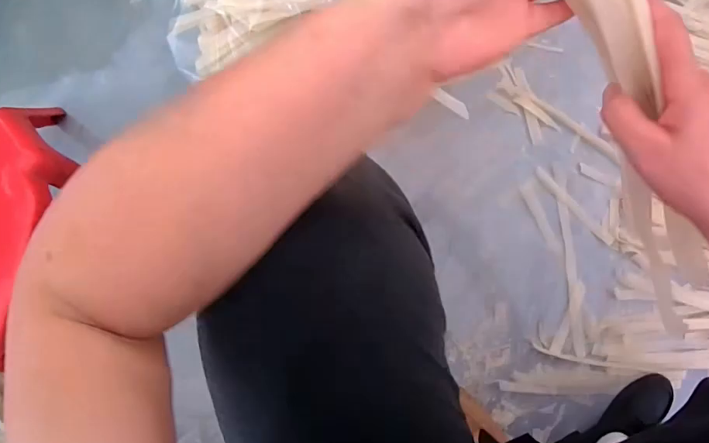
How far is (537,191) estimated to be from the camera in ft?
2.34

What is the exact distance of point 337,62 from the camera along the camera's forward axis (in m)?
0.18

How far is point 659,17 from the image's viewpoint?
20.2 centimetres

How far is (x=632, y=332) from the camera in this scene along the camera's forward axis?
65.3 centimetres

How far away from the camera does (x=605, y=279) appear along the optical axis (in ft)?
2.23

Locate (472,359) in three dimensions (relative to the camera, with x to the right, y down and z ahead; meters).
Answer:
(0.172, 0.214, 0.693)

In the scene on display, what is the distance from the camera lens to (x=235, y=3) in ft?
1.71

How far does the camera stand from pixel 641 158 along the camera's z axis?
220 mm

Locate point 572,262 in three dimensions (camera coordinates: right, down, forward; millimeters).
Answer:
(339, 70, 692)

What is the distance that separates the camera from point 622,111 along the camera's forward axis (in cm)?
23.1

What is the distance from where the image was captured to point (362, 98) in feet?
0.62
